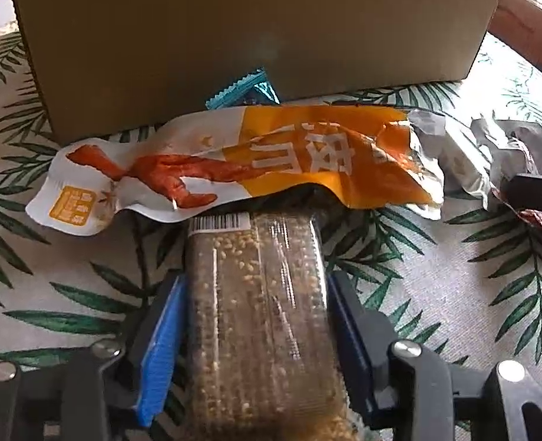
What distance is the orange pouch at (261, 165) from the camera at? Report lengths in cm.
The depth is 13.6cm.
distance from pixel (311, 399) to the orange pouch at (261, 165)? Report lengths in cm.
They're about 8.5cm apart.
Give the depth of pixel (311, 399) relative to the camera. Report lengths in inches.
It's about 3.5in away.
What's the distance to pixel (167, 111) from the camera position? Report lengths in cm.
The camera is 17.4cm from pixel (167, 111).
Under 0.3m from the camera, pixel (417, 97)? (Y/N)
Y.
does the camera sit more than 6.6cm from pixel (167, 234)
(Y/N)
Y.
